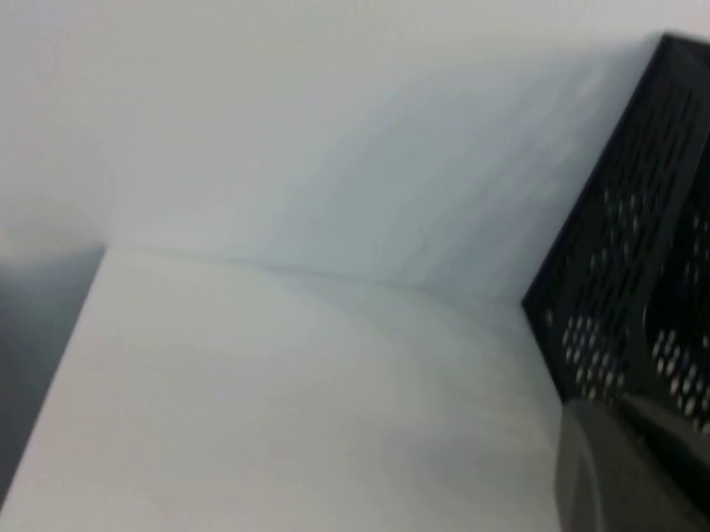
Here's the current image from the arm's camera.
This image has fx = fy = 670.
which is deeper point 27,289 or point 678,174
point 27,289
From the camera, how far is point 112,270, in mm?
556 millimetres
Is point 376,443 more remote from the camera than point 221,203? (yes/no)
no
